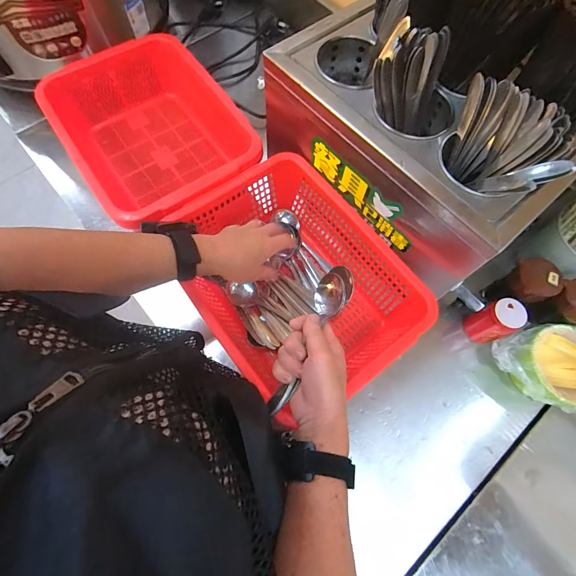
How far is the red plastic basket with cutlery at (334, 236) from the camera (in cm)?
50.9
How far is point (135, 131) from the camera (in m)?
0.538
